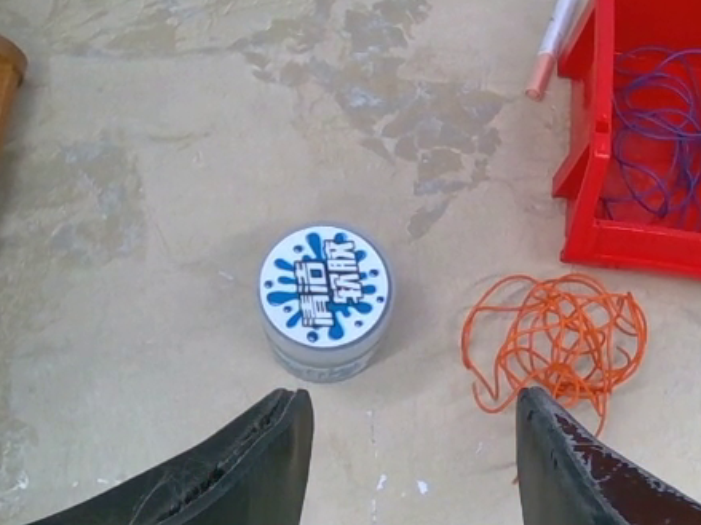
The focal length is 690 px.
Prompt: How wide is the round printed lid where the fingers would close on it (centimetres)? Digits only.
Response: 5.8

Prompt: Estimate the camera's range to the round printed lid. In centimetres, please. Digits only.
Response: 31.6

